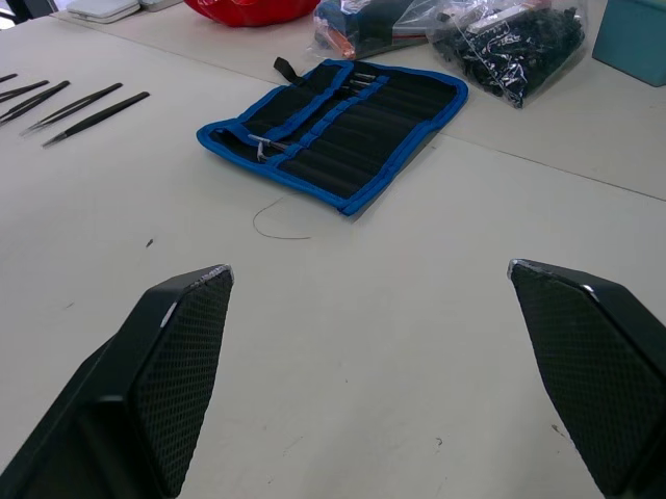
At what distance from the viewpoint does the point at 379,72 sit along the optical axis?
41.1 centimetres

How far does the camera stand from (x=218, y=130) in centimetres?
34.8

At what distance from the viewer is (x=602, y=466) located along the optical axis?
0.226 feet

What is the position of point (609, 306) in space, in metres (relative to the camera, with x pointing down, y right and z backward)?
(0.010, 0.047, -0.068)

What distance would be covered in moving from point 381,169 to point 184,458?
0.810 feet

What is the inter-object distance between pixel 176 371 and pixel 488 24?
428 mm

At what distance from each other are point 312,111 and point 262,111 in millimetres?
49

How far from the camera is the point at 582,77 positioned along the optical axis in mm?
373

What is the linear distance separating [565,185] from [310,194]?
0.17 meters

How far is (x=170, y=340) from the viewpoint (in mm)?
66

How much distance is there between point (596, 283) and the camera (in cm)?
7.4

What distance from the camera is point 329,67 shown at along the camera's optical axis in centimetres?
41.5

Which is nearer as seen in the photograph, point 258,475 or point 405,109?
point 258,475

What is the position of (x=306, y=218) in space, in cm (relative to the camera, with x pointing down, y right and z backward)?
(-1.9, -1.7, -27.2)

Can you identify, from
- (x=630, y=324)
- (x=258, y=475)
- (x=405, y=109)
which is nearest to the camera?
(x=630, y=324)

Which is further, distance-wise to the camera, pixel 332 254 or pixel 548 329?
pixel 332 254

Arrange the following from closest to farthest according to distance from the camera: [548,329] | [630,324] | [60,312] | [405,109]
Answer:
[630,324], [548,329], [60,312], [405,109]

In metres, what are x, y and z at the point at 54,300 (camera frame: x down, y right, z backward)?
(0.032, -0.167, -0.244)

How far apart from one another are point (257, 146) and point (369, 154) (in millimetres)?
96

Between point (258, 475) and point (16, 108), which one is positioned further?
point (16, 108)

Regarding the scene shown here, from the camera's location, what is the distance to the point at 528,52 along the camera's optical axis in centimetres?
35.6

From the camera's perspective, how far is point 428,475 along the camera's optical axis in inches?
5.92

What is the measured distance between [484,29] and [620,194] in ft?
0.72
